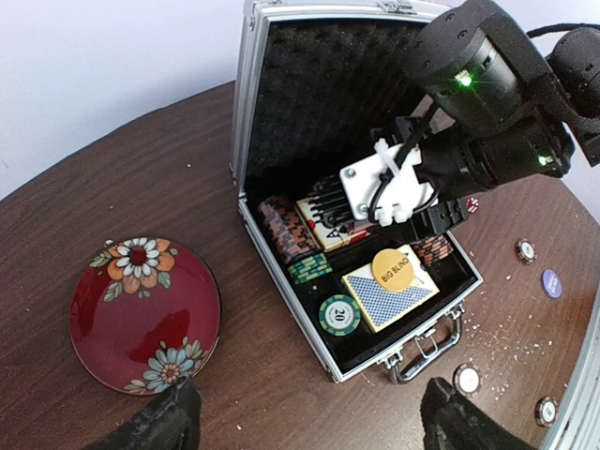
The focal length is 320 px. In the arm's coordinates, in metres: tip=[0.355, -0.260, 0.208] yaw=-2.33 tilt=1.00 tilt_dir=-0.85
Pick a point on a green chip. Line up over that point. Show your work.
Green chip: pixel (338, 313)
Going straight down, the gripper lands at: (277, 409)
Error right in the image: about 0.053 m
Error up in the image: about 0.091 m
Image right, in the arm's axes = (cos(yaw), sin(yaw)) = (cos(-2.33), sin(-2.33)) = (-0.688, -0.725)
Image up, in the arm's axes = (-sin(yaw), cos(yaw)) = (0.725, -0.688)
Move = error right * image right + error up * image up = 0.053 * (-0.688, -0.725) + 0.091 * (0.725, -0.688) = (0.030, -0.101) m
Target = tip + move = (0.355, -0.260) + (0.030, -0.101) = (0.385, -0.361) m
Distance to move = sqrt(0.030^2 + (-0.101)^2) = 0.105 m
Lined up before the move (within 0.02 m)? 0.105 >= 0.02, so no
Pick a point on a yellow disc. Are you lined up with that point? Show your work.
Yellow disc: pixel (392, 267)
Going straight down, the gripper lands at: (277, 409)
Error right in the image: about 0.108 m
Error up in the image: about 0.138 m
Image right, in the arm's axes = (cos(yaw), sin(yaw)) = (cos(-2.33), sin(-2.33)) = (-0.688, -0.725)
Image up, in the arm's axes = (-sin(yaw), cos(yaw)) = (0.725, -0.688)
Move = error right * image right + error up * image up = 0.108 * (-0.688, -0.725) + 0.138 * (0.725, -0.688) = (0.026, -0.173) m
Target = tip + move = (0.355, -0.260) + (0.026, -0.173) = (0.381, -0.433) m
Distance to move = sqrt(0.026^2 + (-0.173)^2) = 0.175 m
Lined up (within 0.02 m)? 0.175 >= 0.02, so no
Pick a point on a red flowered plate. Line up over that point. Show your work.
Red flowered plate: pixel (146, 302)
Going straight down, the gripper lands at: (277, 409)
Error right in the image: about -0.135 m
Error up in the image: about 0.087 m
Image right, in the arm's axes = (cos(yaw), sin(yaw)) = (cos(-2.33), sin(-2.33)) = (-0.688, -0.725)
Image up, in the arm's axes = (-sin(yaw), cos(yaw)) = (0.725, -0.688)
Move = error right * image right + error up * image up = -0.135 * (-0.688, -0.725) + 0.087 * (0.725, -0.688) = (0.156, 0.038) m
Target = tip + move = (0.355, -0.260) + (0.156, 0.038) = (0.511, -0.222) m
Distance to move = sqrt(0.156^2 + 0.038^2) = 0.161 m
Lined up before the move (within 0.02 m)? 0.161 >= 0.02, so no
